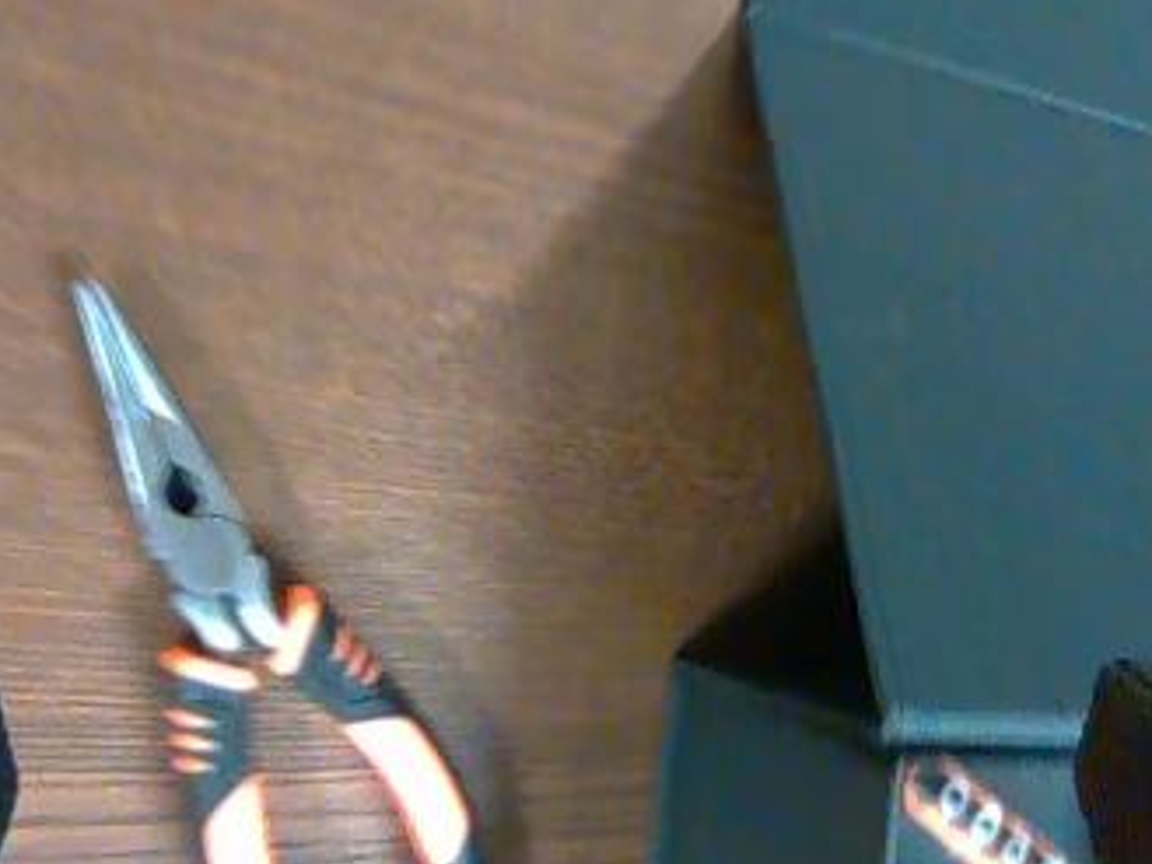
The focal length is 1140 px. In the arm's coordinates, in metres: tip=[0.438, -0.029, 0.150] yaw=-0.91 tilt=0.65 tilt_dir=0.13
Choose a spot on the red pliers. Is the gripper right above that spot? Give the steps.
Red pliers: at (257, 638)
Going straight down, the gripper lands at: (277, 541)
Gap right in the picture ≈ -0.006 m
Gap up in the picture ≈ -0.019 m
Picture right, in the arm's axes = (cos(yaw), sin(yaw)) = (cos(-0.91), sin(-0.91)) = (0.614, -0.790)
Picture up, in the arm's axes = (-sin(yaw), cos(yaw)) = (0.790, 0.614)
Move = gap right × picture right + gap up × picture up = -0.006 × (0.614, -0.790) + (-0.019) × (0.790, 0.614) = (-0.019, -0.007) m
Goal = tip + move = (0.438, -0.029) + (-0.019, -0.007) = (0.419, -0.036) m
Length of the move = √((-0.019)² + (-0.007)²) = 0.02025 m
Lined up (within 0.02 m)? 0.02025 ≥ 0.02, so no
